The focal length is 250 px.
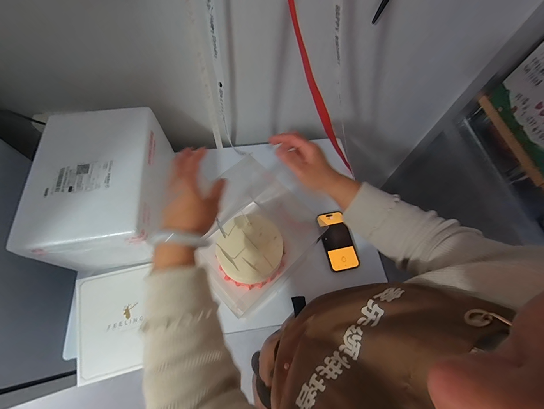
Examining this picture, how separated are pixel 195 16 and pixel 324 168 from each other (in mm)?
344

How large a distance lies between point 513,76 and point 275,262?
30.18 inches

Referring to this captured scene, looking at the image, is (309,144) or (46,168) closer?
(309,144)

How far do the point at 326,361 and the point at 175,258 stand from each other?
8.80 inches

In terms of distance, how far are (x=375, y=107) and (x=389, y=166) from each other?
15.61 inches

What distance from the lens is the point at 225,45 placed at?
56.1cm

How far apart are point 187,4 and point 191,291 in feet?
1.49

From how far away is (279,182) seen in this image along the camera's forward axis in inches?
26.88

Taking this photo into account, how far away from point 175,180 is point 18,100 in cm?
63.7

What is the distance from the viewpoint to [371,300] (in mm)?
336

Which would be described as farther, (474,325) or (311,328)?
(311,328)

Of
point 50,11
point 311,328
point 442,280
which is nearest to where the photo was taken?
point 442,280

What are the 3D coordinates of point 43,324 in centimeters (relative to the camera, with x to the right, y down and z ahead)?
(-67.0, 35.3, 72.4)

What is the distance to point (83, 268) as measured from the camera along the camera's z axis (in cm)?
58.3

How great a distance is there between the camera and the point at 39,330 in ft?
2.34

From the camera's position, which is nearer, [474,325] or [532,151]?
[474,325]

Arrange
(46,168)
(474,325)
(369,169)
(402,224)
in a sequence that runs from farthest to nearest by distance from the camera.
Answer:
(369,169) > (46,168) > (402,224) > (474,325)

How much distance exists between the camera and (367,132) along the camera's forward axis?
2.880ft

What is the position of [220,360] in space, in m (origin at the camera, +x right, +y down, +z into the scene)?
(-0.062, 0.188, 0.298)

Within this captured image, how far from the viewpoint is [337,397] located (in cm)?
25.3

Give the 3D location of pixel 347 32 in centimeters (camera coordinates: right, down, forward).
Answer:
(17.2, -39.3, 56.2)

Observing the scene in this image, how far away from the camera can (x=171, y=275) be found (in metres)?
0.28

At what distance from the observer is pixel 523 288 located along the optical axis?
23.6 cm
